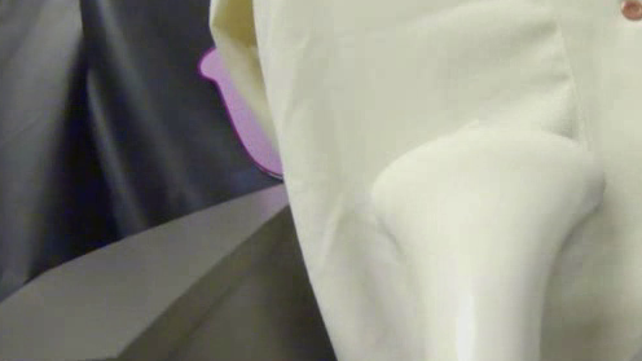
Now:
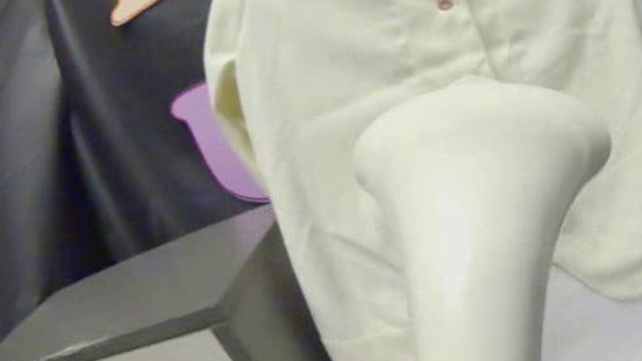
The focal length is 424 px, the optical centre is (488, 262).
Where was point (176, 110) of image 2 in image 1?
[205, 68]
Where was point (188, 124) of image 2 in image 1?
[217, 84]
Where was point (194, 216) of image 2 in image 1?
[217, 190]
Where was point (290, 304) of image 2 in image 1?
[305, 339]
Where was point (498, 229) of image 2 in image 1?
moved
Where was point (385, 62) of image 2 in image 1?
out of view
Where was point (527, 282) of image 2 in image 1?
moved
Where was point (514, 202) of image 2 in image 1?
moved
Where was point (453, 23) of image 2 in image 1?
out of view
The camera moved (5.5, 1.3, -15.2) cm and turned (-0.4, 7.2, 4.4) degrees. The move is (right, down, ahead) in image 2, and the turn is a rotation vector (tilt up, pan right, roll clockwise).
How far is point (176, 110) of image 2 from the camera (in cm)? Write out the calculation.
In image 1: (205, 68)
Lens distortion: too large to triangulate
Depth by eye ≈ 56.1 cm
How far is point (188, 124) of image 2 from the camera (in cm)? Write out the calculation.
In image 1: (217, 84)
Lens distortion: too large to triangulate
Depth by eye ≈ 58.7 cm
